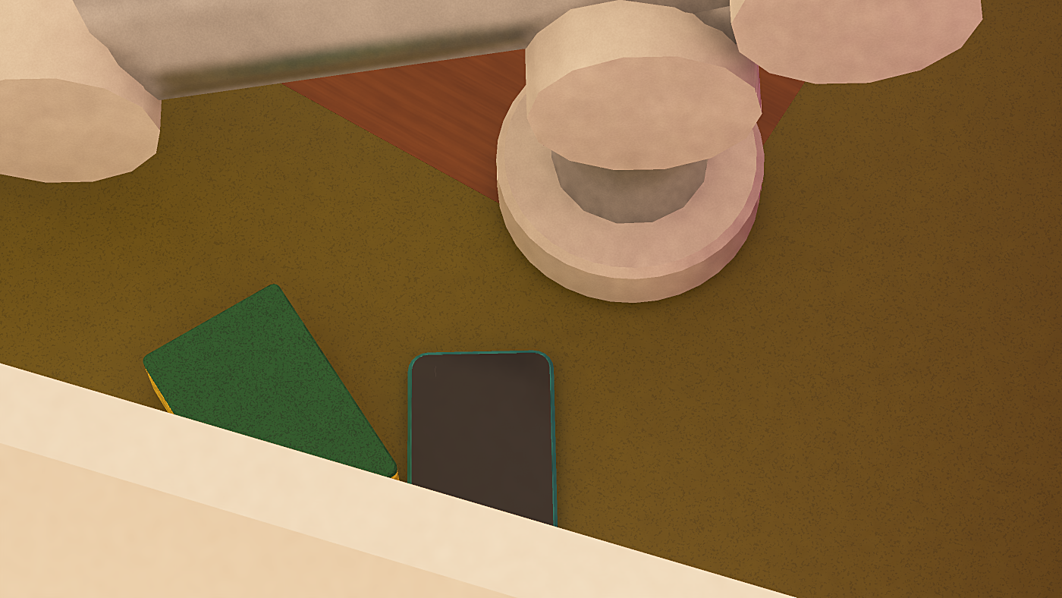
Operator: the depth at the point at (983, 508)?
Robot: around 1103 millimetres
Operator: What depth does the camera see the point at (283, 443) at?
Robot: around 1083 millimetres
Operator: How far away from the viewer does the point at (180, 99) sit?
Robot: around 1199 millimetres
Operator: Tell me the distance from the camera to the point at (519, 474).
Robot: around 1103 millimetres
